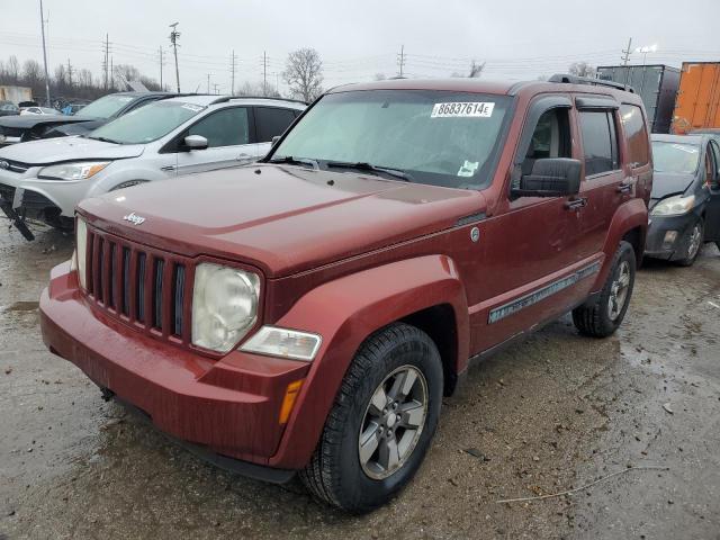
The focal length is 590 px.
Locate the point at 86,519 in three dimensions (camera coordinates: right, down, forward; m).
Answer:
(-1.15, 1.04, 2.45)

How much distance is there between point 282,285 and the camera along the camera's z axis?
2061 mm

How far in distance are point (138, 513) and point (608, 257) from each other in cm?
350

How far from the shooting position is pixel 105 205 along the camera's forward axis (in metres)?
2.70

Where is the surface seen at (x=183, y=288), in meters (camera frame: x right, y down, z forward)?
(-0.66, 0.07, 2.19)

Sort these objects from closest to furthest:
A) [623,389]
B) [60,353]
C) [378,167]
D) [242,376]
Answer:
[242,376]
[60,353]
[378,167]
[623,389]

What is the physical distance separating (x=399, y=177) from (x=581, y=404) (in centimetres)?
188

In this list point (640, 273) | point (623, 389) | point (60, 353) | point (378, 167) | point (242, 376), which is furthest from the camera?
point (640, 273)

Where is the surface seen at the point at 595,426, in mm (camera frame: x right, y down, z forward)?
(1381, 920, 3436)

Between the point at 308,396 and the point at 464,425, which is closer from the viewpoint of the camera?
the point at 308,396

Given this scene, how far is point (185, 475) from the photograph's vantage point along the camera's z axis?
2.77 metres

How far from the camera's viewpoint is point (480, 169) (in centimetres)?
310

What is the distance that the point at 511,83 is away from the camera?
349 centimetres

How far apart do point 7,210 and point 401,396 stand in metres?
5.51

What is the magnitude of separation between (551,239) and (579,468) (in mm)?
1313

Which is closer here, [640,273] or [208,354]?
[208,354]

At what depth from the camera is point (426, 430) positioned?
2.78m

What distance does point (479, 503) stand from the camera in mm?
2688

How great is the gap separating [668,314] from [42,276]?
6110 mm

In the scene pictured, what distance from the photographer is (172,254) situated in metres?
2.23

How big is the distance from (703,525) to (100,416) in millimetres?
3060

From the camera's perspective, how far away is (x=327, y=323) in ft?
6.81
